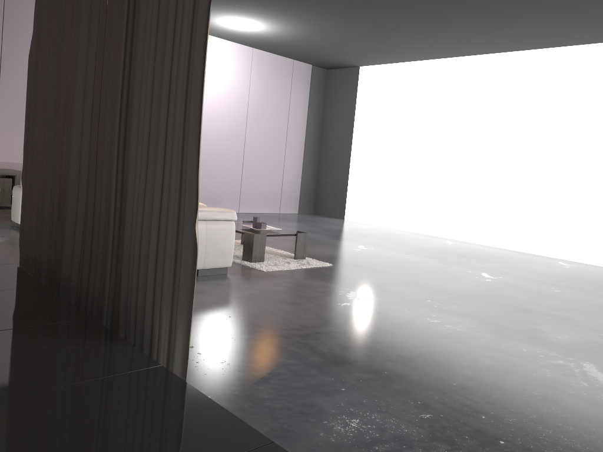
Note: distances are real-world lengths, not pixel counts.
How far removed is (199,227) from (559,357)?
2594 mm

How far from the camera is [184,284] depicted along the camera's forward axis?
1.76m

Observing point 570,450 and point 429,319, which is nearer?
point 570,450

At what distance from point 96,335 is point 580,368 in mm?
2459

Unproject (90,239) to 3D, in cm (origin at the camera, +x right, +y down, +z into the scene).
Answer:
(-96, 18, 238)

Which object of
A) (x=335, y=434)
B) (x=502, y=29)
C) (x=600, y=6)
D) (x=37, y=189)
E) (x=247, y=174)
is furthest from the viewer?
(x=247, y=174)

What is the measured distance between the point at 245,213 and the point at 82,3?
23.9 feet

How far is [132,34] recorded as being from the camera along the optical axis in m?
2.17

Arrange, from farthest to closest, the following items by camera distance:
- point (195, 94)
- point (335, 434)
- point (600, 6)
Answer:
point (600, 6) > point (335, 434) > point (195, 94)

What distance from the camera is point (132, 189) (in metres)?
2.08

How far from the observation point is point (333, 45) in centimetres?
861

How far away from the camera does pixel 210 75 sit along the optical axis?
885 centimetres

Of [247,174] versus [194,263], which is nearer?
[194,263]

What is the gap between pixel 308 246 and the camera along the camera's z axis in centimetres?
629

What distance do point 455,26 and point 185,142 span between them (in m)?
6.08

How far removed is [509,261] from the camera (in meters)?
6.61

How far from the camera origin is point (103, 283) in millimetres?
2264

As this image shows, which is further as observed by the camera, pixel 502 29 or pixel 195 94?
pixel 502 29

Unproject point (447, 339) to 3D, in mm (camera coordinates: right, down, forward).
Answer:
(866, 826, 3085)

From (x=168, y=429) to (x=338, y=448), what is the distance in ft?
2.52

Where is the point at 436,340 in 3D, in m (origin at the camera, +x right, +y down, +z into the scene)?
(0.79, 0.82, 3.05)

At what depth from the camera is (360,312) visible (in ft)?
11.5

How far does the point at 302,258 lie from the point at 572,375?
295cm
